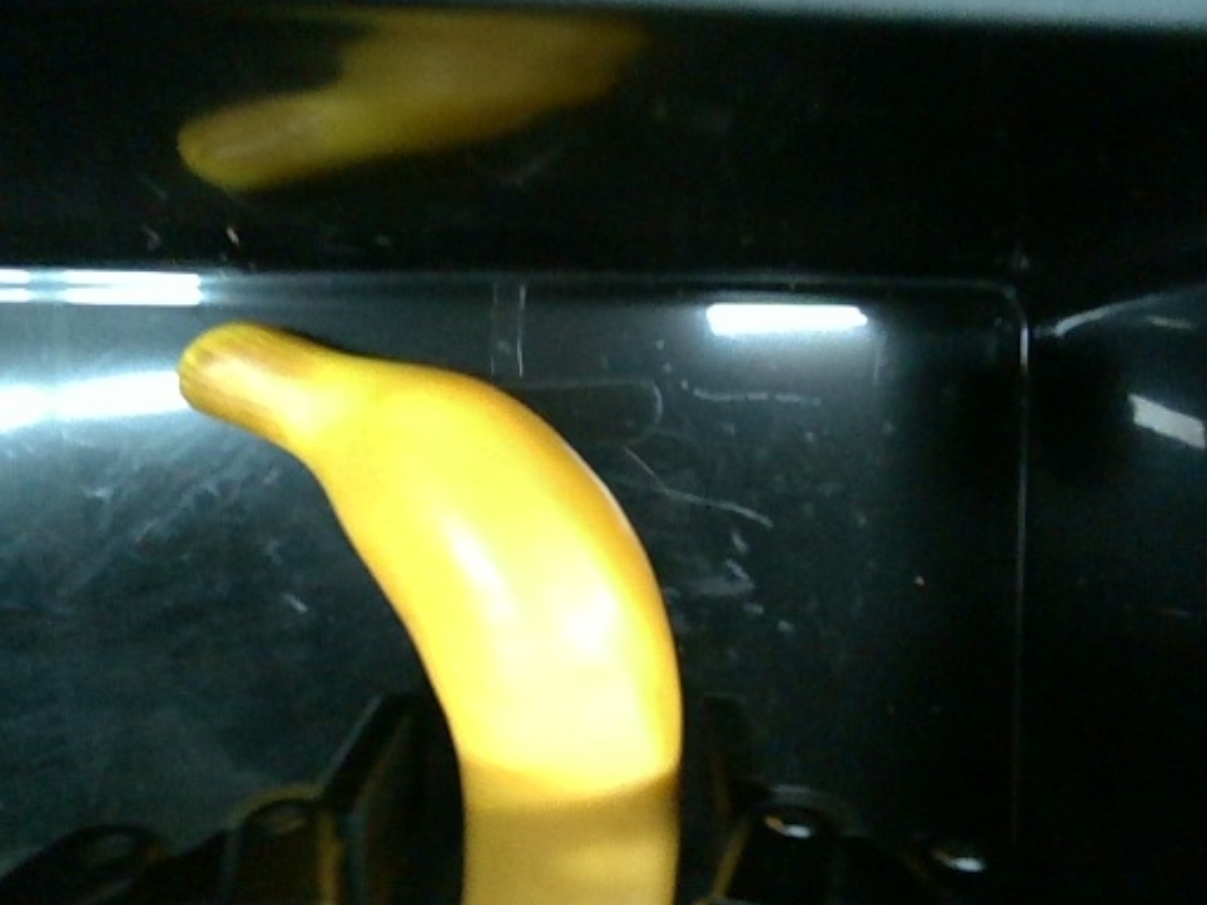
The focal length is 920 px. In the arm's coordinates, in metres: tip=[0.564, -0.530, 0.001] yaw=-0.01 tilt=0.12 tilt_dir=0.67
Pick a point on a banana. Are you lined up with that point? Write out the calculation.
Banana: pixel (433, 79)
Going straight down, the gripper lands at: (559, 779)
Error right in the image ≈ -0.012 m
Error up in the image ≈ 0.096 m
Image right, in the arm's axes = (cos(yaw), sin(yaw)) = (cos(-0.01), sin(-0.01)) = (1.000, -0.010)
Image up, in the arm's axes = (-sin(yaw), cos(yaw)) = (0.010, 1.000)
Move = error right × image right + error up × image up = -0.012 × (1.000, -0.010) + 0.096 × (0.010, 1.000) = (-0.011, 0.096) m
Goal = tip + move = (0.564, -0.530) + (-0.011, 0.096) = (0.553, -0.434) m
Length of the move = √((-0.011)² + 0.096²) = 0.097 m
Lined up (within 0.02 m)? 0.097 ≥ 0.02, so no
